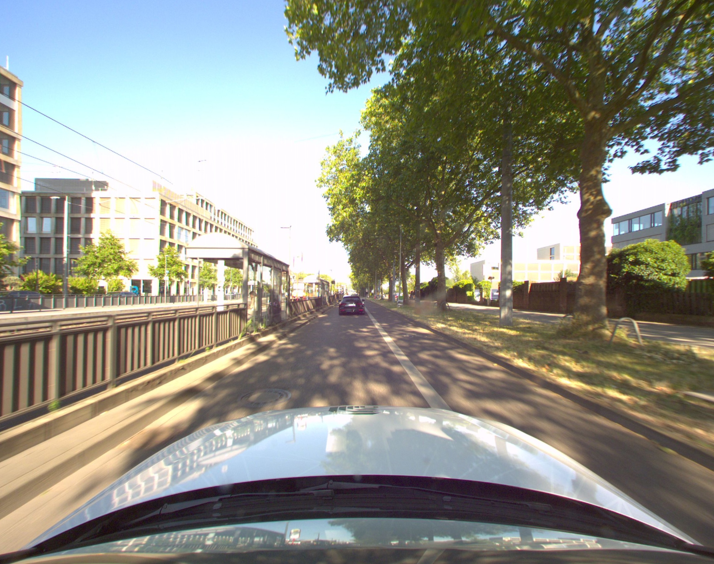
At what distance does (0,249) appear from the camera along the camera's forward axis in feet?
77.9

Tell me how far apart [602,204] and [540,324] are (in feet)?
22.5

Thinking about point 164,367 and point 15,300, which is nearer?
point 164,367

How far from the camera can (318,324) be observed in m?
15.1

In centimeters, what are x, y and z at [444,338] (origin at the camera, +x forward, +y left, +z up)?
(996, -286, -184)

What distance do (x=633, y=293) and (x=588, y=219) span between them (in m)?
11.6

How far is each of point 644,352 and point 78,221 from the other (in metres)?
75.9

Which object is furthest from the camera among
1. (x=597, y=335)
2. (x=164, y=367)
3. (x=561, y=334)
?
(x=561, y=334)

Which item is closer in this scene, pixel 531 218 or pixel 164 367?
pixel 164 367

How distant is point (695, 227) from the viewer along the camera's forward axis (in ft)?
150

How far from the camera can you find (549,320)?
16211 millimetres

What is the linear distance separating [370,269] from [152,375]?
6034cm

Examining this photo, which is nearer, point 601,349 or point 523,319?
point 601,349

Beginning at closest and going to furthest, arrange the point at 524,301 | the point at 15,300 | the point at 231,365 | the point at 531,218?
the point at 231,365
the point at 15,300
the point at 531,218
the point at 524,301

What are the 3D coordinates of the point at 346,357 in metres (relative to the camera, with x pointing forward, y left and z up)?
(7.16, 0.26, -1.77)

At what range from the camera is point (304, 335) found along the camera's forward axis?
438 inches

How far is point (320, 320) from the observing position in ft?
57.4

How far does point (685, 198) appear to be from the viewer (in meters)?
47.5

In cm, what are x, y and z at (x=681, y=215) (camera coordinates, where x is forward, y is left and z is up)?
(4735, -4893, 979)

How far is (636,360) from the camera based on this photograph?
246 inches

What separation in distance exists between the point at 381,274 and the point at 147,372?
64.6 meters

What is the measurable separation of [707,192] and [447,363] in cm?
6202

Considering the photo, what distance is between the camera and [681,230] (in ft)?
155
